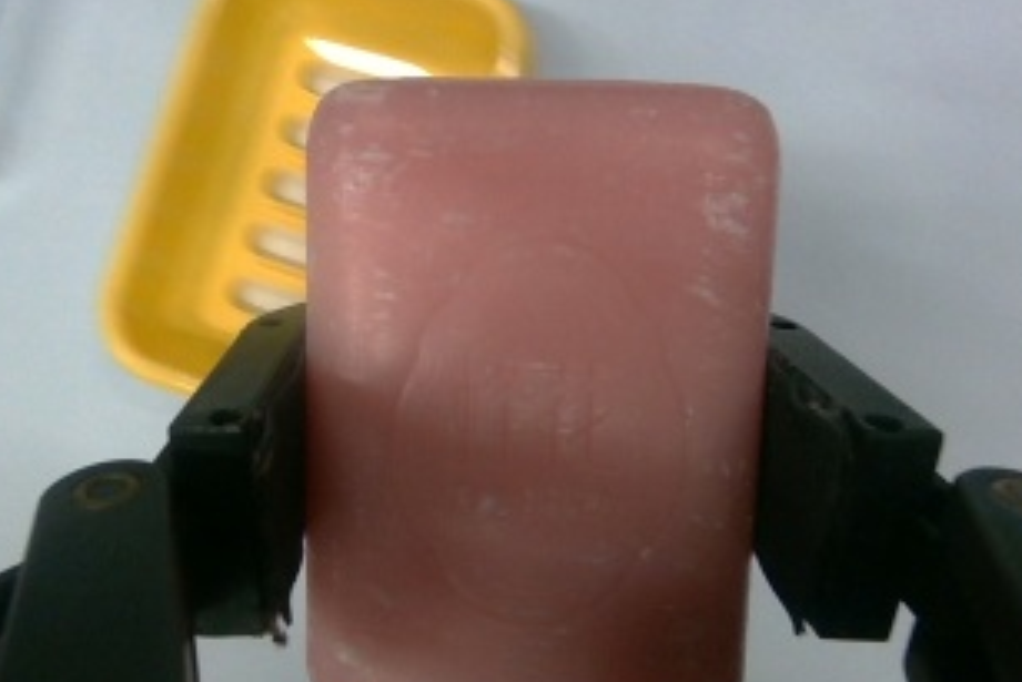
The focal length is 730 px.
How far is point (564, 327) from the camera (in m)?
0.069
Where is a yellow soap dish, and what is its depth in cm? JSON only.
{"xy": [324, 14], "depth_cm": 21.4}
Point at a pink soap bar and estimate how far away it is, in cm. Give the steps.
Position in the image: (540, 214)
Endpoints: (311, 402), (760, 402)
Size in pixels = 760 - 311 = 449 px
Physical size ≈ 4.6 cm
Distance = focal length * physical size / size in pixels = 730 * 4.6 / 449 = 7.5 cm
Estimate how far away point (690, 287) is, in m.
0.070
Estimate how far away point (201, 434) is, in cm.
6.5
